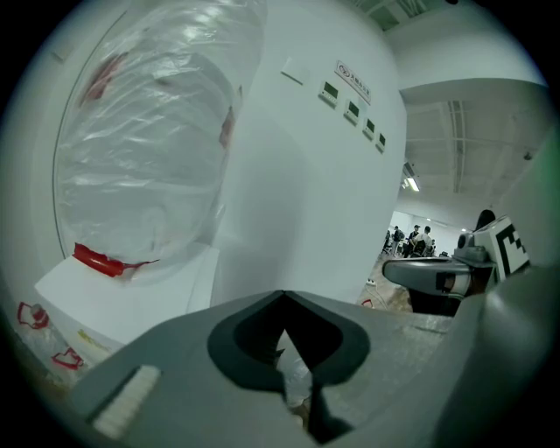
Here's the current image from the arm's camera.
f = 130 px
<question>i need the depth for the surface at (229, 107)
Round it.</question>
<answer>approx. 13 centimeters</answer>
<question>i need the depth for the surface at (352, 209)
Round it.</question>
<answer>approx. 53 centimeters</answer>
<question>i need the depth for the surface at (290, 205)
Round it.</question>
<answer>approx. 41 centimeters</answer>
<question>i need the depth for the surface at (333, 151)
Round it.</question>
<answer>approx. 42 centimeters</answer>
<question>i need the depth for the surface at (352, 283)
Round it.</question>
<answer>approx. 71 centimeters</answer>
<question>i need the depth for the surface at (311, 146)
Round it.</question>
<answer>approx. 38 centimeters</answer>
